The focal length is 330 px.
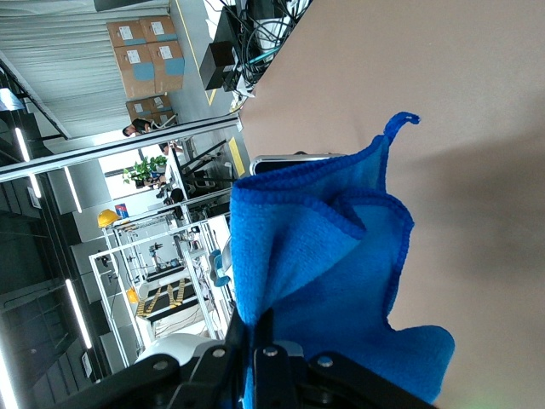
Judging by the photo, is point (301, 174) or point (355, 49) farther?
point (355, 49)

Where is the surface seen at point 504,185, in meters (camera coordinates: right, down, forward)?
(0.318, -0.028, 0.452)

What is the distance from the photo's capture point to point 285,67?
0.91 metres

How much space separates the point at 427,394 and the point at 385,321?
0.128ft

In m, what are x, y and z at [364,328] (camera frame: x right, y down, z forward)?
(0.049, 0.066, 0.178)

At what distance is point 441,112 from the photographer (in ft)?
1.67

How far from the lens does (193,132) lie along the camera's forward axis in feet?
4.35

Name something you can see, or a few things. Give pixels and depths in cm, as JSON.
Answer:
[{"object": "towel", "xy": [324, 256], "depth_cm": 15.1}]

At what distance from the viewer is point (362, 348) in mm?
172

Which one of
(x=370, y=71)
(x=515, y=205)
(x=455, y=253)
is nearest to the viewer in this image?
(x=515, y=205)

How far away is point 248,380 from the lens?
0.13 meters

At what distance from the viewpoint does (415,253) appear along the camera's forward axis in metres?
0.65

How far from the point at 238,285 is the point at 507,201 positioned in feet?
1.51

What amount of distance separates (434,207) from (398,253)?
0.45 metres

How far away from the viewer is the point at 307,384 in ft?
0.35

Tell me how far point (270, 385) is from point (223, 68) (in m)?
1.15

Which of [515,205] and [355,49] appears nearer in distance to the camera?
[515,205]

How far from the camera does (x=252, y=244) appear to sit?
14.0cm
